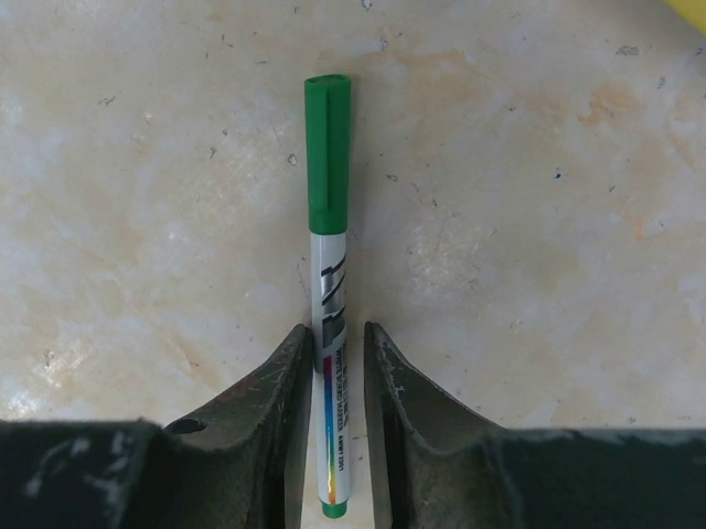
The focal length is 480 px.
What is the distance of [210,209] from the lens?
0.139 m

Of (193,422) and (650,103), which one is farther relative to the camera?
(650,103)

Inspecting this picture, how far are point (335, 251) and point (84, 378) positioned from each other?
95 millimetres

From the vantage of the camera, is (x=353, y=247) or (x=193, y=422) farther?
(x=353, y=247)

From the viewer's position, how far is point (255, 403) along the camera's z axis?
8.2 cm

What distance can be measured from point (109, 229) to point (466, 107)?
0.358 ft

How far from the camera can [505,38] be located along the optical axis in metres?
0.127

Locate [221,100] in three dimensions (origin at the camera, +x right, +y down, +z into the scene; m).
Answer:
(-0.036, -0.045, 0.131)

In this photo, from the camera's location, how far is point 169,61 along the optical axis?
12.8 centimetres

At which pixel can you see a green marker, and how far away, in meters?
[328, 154], 0.128 meters

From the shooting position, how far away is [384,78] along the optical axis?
0.424 ft

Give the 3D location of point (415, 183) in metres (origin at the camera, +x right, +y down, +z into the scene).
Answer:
(0.018, -0.023, 0.138)

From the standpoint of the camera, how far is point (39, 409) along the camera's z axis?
0.159 meters

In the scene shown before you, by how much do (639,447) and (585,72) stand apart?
4.88 inches

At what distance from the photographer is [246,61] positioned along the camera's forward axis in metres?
0.128

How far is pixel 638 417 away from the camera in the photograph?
0.531ft

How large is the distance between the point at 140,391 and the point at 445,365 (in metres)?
0.101

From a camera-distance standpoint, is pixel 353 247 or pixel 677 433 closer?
pixel 677 433
